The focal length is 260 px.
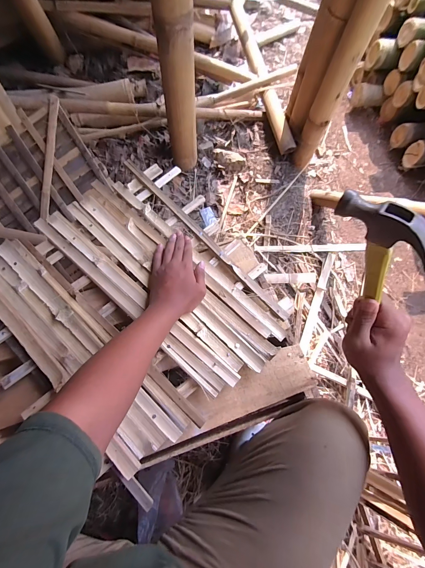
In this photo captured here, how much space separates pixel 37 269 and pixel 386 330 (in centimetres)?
58.3

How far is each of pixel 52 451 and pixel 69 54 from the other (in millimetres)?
1606

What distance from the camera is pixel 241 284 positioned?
537mm

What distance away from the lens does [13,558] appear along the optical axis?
141mm

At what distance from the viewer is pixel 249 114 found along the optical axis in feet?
3.85

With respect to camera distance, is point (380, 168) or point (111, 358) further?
point (380, 168)

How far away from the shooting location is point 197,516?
387 millimetres

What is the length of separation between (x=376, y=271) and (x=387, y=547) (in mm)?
849

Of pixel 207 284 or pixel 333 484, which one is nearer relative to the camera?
pixel 333 484

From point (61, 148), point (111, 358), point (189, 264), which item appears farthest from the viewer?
point (61, 148)

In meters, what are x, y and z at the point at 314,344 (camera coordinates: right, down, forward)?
(0.329, 0.206, 0.866)

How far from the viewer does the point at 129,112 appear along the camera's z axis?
1058 mm

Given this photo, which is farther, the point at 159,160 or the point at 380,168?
the point at 380,168

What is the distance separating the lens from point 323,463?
1.129 ft

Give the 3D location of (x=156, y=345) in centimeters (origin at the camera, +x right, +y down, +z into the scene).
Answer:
(-8.8, 9.7, 38.7)

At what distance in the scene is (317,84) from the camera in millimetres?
959

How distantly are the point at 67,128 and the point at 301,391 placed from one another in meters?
0.86

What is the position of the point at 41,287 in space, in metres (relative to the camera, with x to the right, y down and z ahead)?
(-0.332, 0.011, 0.481)

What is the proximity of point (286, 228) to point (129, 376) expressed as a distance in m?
0.89

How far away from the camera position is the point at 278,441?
15.44 inches

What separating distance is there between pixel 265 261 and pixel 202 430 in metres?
0.66

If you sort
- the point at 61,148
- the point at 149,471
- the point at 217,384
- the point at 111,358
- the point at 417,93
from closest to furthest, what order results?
the point at 111,358, the point at 217,384, the point at 149,471, the point at 61,148, the point at 417,93

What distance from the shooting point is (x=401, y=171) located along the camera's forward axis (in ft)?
4.21
